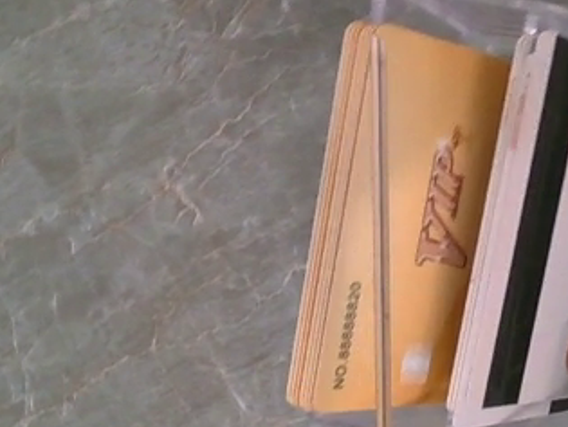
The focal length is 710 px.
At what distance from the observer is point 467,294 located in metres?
0.17

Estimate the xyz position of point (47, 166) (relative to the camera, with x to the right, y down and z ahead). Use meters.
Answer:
(-0.081, -0.016, 0.259)

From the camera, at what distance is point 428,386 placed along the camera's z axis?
0.17m

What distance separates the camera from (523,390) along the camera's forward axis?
6.40 inches

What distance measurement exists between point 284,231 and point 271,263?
1.2 cm

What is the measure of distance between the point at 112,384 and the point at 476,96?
16.6cm

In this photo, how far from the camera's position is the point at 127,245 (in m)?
0.25

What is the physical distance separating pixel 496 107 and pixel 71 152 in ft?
0.50

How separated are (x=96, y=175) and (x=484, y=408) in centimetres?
15.5

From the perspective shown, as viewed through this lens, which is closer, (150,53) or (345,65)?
(345,65)

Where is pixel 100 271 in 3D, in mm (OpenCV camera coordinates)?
(-63, 20, 254)

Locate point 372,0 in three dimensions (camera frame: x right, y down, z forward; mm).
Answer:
(27, -65, 219)

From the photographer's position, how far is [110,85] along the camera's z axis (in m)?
0.25

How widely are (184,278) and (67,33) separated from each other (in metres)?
0.09

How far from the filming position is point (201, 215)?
24.1 centimetres

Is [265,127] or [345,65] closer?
[345,65]

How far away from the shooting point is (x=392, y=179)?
15.4 centimetres

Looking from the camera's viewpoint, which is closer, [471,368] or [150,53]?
[471,368]

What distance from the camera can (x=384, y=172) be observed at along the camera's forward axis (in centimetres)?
15.1

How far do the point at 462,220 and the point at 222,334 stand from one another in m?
0.10

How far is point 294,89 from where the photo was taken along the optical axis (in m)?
0.23
